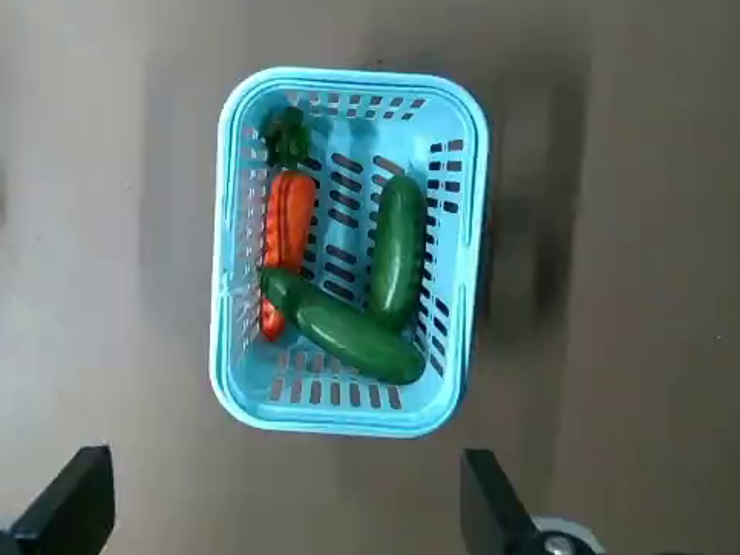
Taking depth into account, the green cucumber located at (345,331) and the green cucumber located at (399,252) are 9.2 cm apart.
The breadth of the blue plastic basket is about 19.7 cm.
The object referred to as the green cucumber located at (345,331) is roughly 16.6 cm long.
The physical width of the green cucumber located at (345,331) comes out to 4.4 cm.
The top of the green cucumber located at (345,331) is 9.1 cm above the table.
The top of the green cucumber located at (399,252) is 4.7 cm above the table.
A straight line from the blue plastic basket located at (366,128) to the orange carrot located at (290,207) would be 11.1 cm long.
